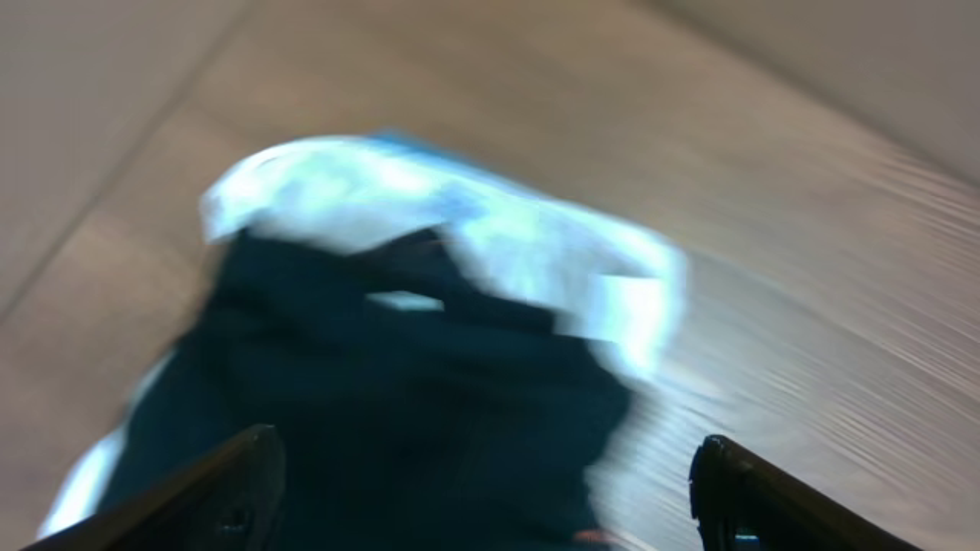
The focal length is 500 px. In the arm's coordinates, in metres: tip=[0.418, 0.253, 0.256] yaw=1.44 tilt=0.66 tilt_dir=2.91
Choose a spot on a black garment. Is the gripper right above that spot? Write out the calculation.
Black garment: pixel (444, 412)
Where the gripper would land: (463, 403)
Gap right in the image ≈ -0.010 m
Gap up in the image ≈ -0.005 m
Image right, in the arm's axes = (cos(yaw), sin(yaw)) = (cos(1.44), sin(1.44)) = (0.130, 0.991)
Image up, in the arm's axes = (-sin(yaw), cos(yaw)) = (-0.991, 0.130)
Move = gap right × image right + gap up × image up = -0.010 × (0.130, 0.991) + (-0.005) × (-0.991, 0.130) = (0.004, -0.011) m
Goal = tip + move = (0.418, 0.253) + (0.004, -0.011) = (0.422, 0.242) m
Length of the move = √(0.004² + (-0.011)²) = 0.012 m
Lined up (within 0.02 m)? 0.012 < 0.02, so yes
